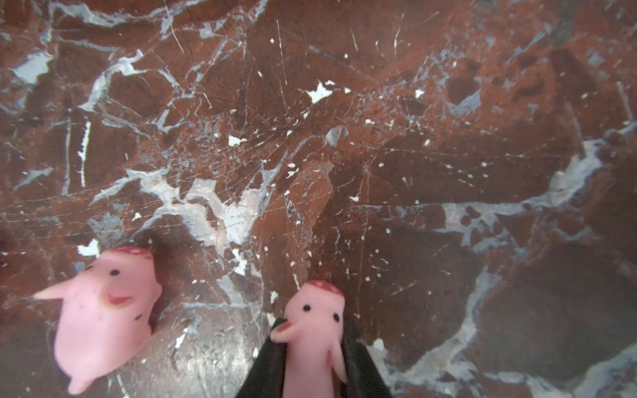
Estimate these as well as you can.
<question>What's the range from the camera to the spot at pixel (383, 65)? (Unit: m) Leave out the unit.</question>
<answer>0.119</answer>
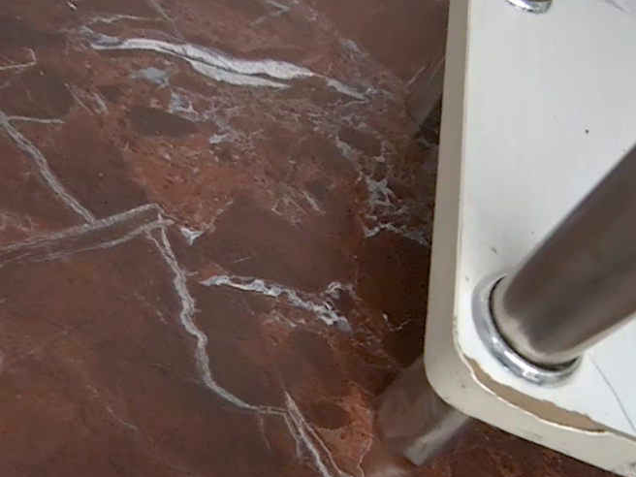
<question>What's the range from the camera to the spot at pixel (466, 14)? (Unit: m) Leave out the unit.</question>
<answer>0.255</answer>
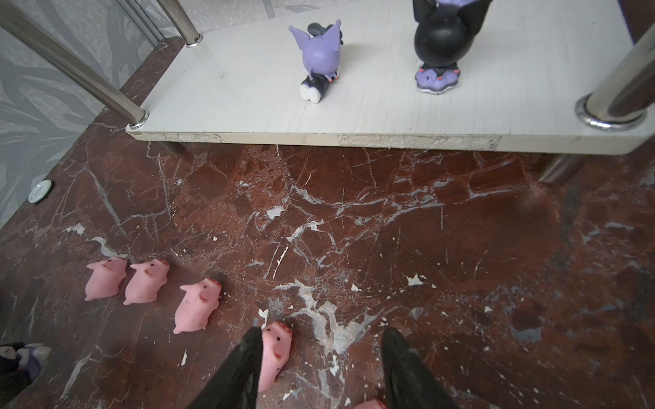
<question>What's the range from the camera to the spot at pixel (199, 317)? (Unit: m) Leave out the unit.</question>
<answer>0.215</answer>
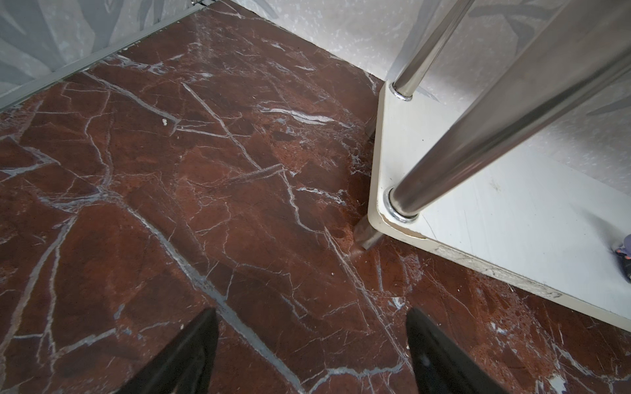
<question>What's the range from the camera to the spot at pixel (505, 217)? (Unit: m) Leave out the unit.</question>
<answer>0.206</answer>
